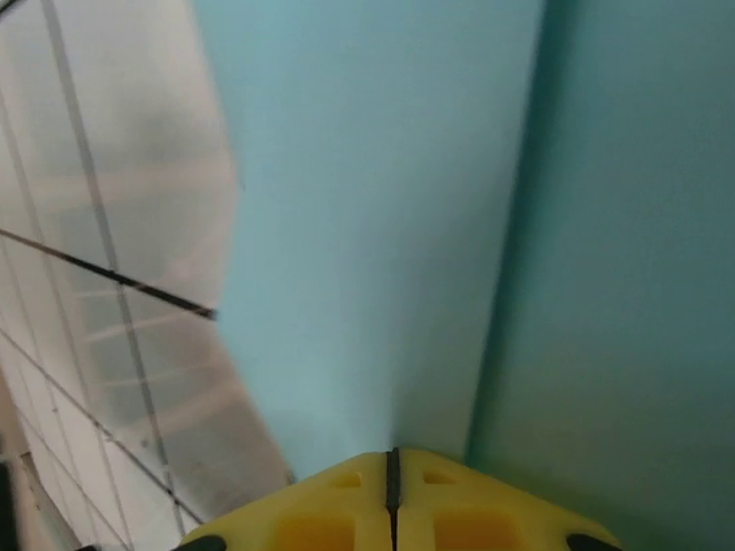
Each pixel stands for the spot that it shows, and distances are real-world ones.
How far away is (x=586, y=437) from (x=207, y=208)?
102mm

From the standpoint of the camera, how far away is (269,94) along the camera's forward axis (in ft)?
0.342

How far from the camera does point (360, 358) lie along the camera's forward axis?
0.106m

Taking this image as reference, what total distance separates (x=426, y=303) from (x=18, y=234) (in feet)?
0.989

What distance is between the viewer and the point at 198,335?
0.162m

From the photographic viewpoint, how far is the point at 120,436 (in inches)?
10.53

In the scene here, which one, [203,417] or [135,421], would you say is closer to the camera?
[203,417]

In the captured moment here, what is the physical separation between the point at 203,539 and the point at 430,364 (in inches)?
1.79

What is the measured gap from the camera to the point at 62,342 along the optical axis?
0.302 metres

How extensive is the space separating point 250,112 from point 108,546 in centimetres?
39.8

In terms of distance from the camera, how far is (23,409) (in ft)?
1.663

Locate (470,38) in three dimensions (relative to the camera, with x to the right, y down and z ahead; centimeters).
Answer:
(1.4, -3.1, 7.0)

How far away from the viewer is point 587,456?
7.4 centimetres

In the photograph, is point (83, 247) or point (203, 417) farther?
point (83, 247)

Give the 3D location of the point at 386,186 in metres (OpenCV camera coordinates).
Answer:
(0.003, -0.015, 0.087)

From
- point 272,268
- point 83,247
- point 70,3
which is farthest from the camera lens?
point 83,247

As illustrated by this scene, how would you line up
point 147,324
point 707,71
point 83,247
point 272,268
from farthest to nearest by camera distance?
point 83,247 > point 147,324 > point 272,268 > point 707,71

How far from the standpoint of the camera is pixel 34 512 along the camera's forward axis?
682 millimetres

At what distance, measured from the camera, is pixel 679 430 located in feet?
0.210

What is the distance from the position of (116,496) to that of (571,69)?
349 mm

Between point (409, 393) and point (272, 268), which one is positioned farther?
point (272, 268)

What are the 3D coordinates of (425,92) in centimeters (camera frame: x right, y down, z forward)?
(0.8, -2.6, 7.7)

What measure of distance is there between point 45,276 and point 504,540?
29.1 centimetres
